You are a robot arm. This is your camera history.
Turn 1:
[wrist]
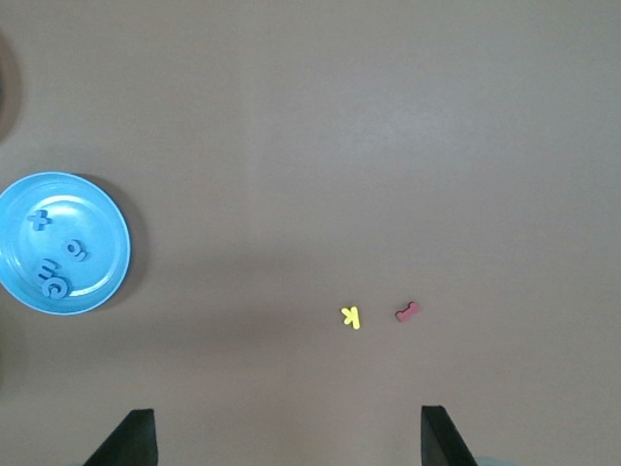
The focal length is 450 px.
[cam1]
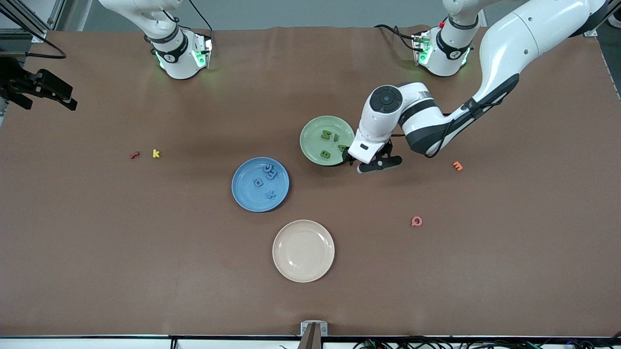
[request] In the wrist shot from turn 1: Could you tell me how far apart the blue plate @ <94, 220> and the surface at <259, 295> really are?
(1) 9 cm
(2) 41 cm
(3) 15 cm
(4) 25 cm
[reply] (4) 25 cm
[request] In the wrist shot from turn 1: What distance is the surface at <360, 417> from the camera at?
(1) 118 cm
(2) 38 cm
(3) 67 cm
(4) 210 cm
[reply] (3) 67 cm
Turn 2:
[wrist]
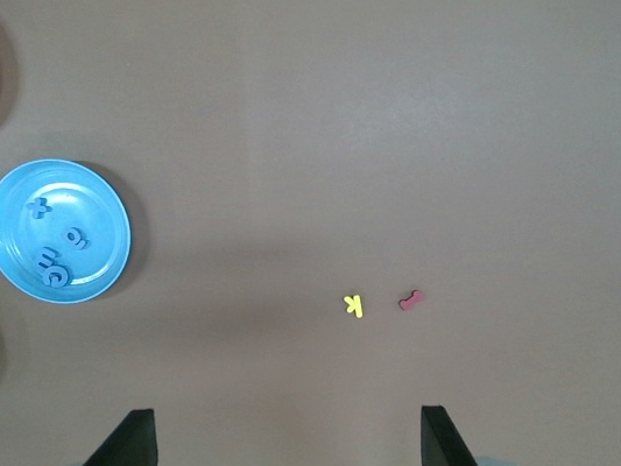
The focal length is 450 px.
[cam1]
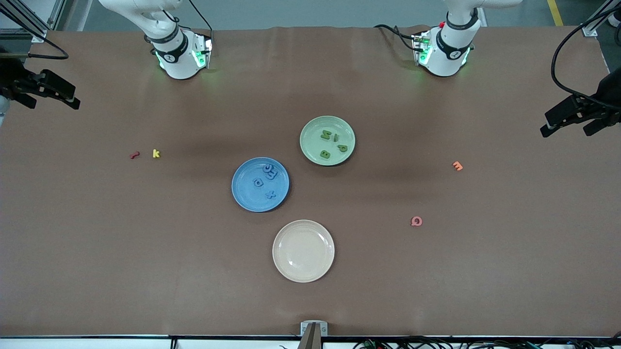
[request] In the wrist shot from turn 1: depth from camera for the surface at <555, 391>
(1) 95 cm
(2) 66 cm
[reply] (2) 66 cm
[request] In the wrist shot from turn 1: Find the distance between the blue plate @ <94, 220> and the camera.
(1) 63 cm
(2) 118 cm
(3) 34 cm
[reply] (1) 63 cm
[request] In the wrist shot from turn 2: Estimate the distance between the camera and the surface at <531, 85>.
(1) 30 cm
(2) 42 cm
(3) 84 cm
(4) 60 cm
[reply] (4) 60 cm
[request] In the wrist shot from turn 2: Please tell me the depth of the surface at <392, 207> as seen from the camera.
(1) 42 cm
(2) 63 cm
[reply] (2) 63 cm
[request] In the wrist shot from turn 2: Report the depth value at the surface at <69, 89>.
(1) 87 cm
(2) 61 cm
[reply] (2) 61 cm
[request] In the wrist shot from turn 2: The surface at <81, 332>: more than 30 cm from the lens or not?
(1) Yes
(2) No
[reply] (1) Yes
